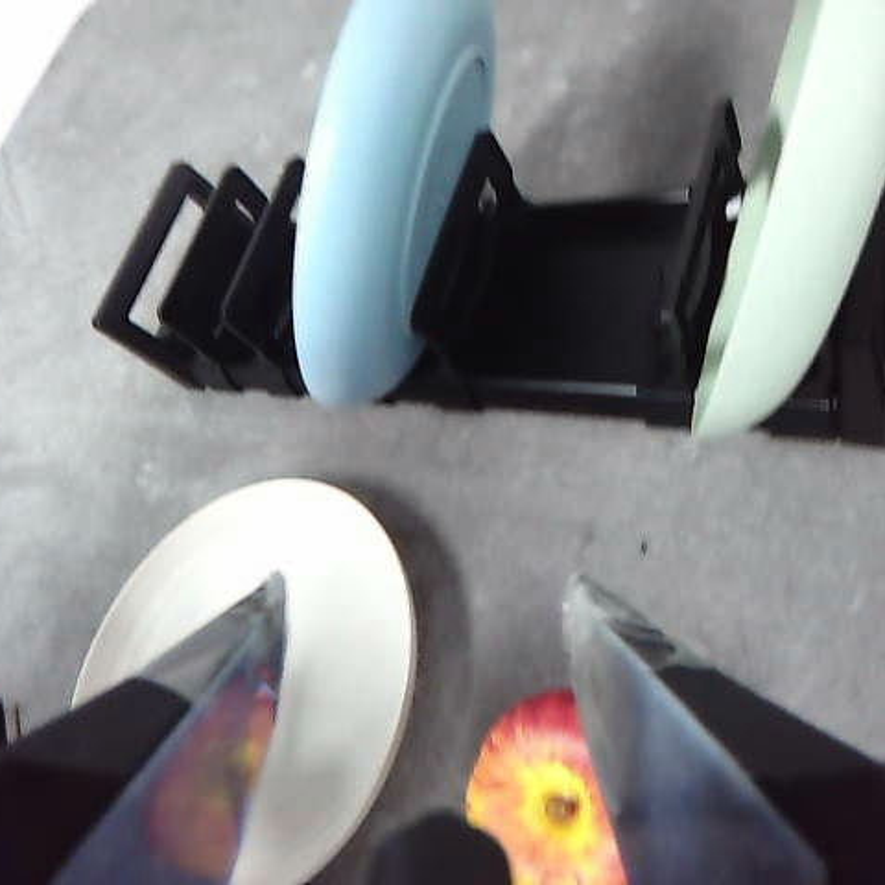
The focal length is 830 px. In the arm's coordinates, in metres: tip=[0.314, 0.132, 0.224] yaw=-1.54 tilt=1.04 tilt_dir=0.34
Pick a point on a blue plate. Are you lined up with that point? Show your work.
Blue plate: at (386, 203)
Where the gripper would land if it went straight down: (698, 821)
Offset right in the picture ≈ -0.044 m
Offset up in the picture ≈ 0.172 m
Picture right, in the arm's axes = (cos(yaw), sin(yaw)) = (cos(-1.54), sin(-1.54)) = (0.031, -1.000)
Picture up, in the arm's axes = (-sin(yaw), cos(yaw)) = (1.000, 0.031)
Move = offset right × picture right + offset up × picture up = -0.044 × (0.031, -1.000) + 0.172 × (1.000, 0.031) = (0.171, 0.049) m
Goal = tip + move = (0.314, 0.132) + (0.171, 0.049) = (0.485, 0.181) m
Distance to move = √(0.171² + 0.049²) = 0.178 m
Lined up (within 0.02 m)? 0.178 ≥ 0.02, so no
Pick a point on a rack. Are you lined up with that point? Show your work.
Rack: at (563, 277)
Where the gripper would land if it went straight down: (698, 821)
Offset right in the picture ≈ -0.020 m
Offset up in the picture ≈ 0.250 m
Picture right, in the arm's axes = (cos(yaw), sin(yaw)) = (cos(-1.54), sin(-1.54)) = (0.031, -1.000)
Picture up, in the arm's axes = (-sin(yaw), cos(yaw)) = (1.000, 0.031)
Move = offset right × picture right + offset up × picture up = -0.020 × (0.031, -1.000) + 0.250 × (1.000, 0.031) = (0.249, 0.028) m
Goal = tip + move = (0.314, 0.132) + (0.249, 0.028) = (0.563, 0.160) m
Distance to move = √(0.249² + 0.028²) = 0.251 m
Lined up (within 0.02 m)? 0.251 ≥ 0.02, so no
